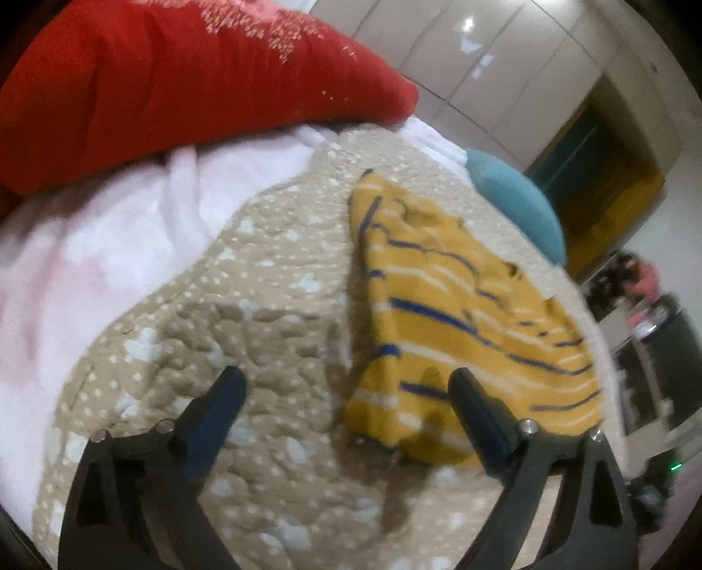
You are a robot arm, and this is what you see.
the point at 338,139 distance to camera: 12.3 inches
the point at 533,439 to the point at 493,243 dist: 16.9 inches
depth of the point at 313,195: 8.4 inches
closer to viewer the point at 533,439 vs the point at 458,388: The point at 533,439
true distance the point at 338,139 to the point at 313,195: 6.1 inches
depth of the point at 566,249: 88.9 inches
